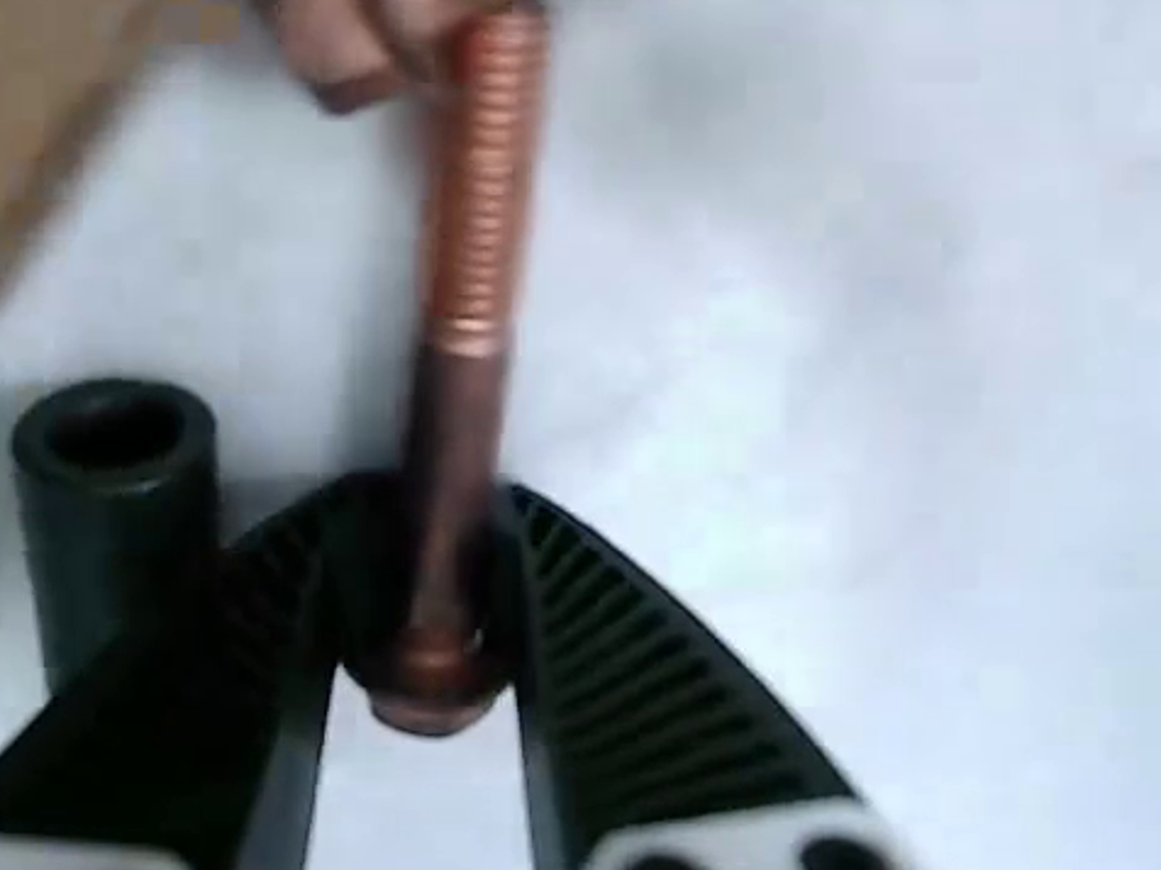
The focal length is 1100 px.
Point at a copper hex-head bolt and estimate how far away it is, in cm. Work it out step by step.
Pixel: (437, 686)
Edges: (432, 734), (509, 5)
Size in pixels = sqrt((509 - 432)**2 + (734 - 5)**2) = 733 px
Real size ~ 8.1 cm
Distance = focal length * real size / size in pixels = 1100 * 8.1 / 733 = 12.2 cm
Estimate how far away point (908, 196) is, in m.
0.119
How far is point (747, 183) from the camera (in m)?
0.116
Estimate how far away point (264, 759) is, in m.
0.089
